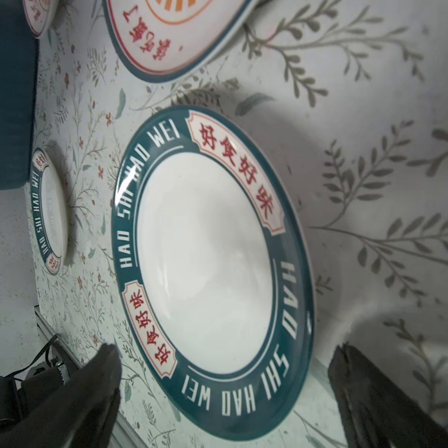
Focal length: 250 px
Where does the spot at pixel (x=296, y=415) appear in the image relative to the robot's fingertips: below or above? Below.
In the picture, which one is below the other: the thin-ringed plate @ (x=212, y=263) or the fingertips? The fingertips.
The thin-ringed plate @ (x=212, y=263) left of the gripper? Yes.
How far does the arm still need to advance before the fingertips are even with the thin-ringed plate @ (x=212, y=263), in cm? 6.7 cm.
